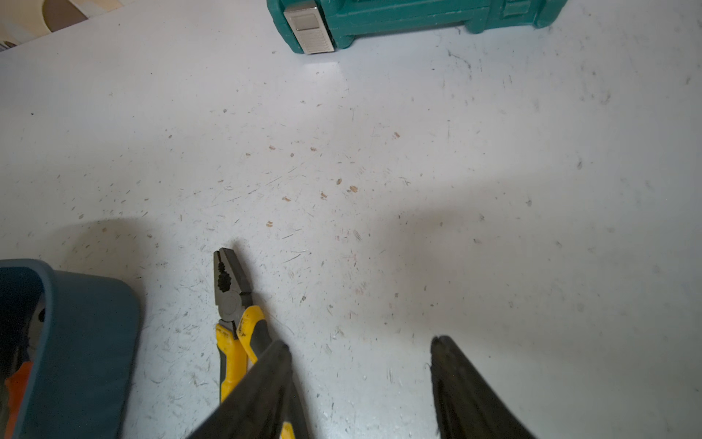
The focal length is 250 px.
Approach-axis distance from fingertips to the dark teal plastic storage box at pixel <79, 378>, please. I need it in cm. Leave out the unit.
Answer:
3.8
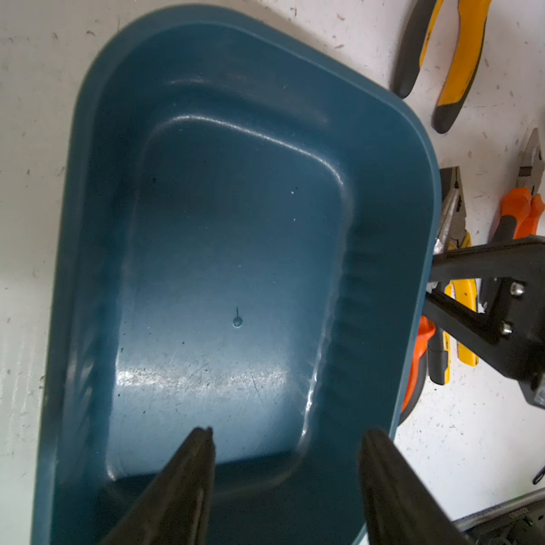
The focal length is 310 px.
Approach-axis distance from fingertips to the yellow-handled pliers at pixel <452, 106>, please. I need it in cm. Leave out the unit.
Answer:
19.8
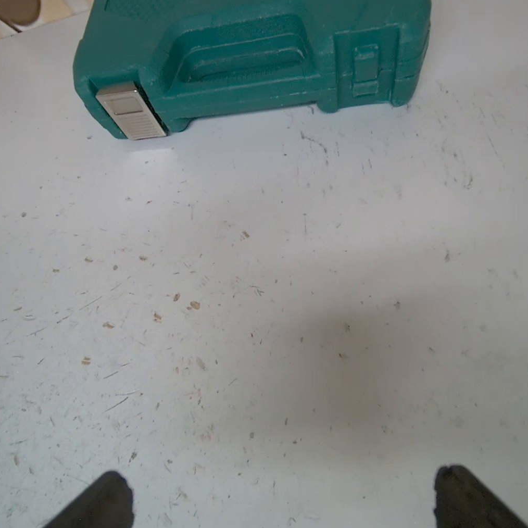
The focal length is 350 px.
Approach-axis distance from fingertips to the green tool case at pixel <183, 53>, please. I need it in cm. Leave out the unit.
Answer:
23.8
